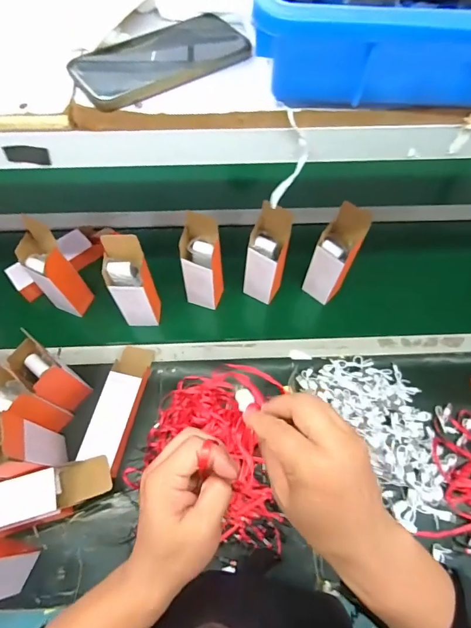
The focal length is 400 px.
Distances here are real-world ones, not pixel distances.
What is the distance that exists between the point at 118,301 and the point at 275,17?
23.11 inches

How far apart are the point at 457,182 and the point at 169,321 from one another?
36.26 inches

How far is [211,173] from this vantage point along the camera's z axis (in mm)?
1515

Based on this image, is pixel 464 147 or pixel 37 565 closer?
pixel 464 147

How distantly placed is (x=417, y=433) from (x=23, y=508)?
675 millimetres

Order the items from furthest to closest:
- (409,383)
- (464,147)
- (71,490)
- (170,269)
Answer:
1. (170,269)
2. (409,383)
3. (71,490)
4. (464,147)

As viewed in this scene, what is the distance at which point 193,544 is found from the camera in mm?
302

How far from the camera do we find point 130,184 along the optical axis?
148.9 centimetres

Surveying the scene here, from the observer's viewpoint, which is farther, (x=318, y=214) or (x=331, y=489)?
(x=318, y=214)

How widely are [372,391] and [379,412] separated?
0.041 meters

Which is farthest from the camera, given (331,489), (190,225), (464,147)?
(190,225)

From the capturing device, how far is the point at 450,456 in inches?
28.25

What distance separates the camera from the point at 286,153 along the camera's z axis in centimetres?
38.3

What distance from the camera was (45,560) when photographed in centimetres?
65.3

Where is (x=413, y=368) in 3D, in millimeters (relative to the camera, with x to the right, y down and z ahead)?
(364, 112, 812)

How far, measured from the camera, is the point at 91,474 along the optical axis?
65.8 centimetres

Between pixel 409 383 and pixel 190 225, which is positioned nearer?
pixel 190 225

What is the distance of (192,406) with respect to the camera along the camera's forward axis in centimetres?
71.7

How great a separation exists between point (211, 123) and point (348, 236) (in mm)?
440

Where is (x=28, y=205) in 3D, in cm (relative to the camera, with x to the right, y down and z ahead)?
(-73.6, -38.6, 140.8)

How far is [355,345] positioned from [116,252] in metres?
0.507

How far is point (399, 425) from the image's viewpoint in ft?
2.436

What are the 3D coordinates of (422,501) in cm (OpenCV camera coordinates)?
(32.2, 32.2, 68.2)
